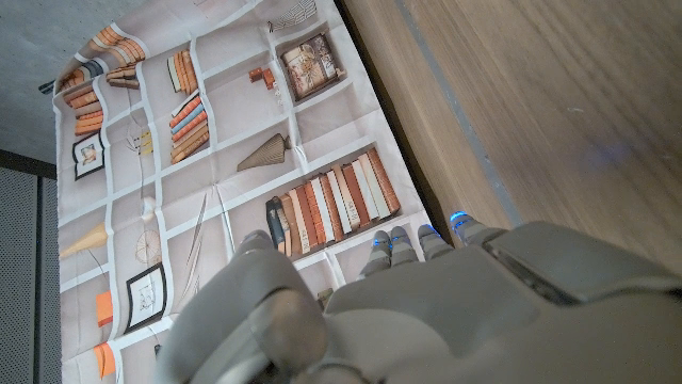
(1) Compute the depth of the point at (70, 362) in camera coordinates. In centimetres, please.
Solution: Roughly 50.7 cm.
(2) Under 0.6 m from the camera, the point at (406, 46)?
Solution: Yes.
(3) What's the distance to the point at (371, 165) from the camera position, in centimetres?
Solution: Roughly 47.0 cm.
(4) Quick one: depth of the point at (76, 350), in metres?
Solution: Roughly 0.513 m.
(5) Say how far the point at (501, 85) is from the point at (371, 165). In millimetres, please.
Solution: Roughly 303 mm.
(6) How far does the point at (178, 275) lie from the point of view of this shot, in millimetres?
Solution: Roughly 505 mm.
